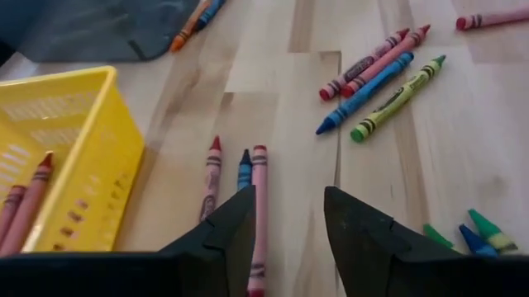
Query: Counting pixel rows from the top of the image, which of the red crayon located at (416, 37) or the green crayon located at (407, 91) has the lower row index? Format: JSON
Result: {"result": "the red crayon"}
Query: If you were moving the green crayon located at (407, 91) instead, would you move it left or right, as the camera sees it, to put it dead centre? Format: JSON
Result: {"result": "left"}
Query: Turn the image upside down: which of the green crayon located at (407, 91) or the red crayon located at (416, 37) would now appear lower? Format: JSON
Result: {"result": "the red crayon"}
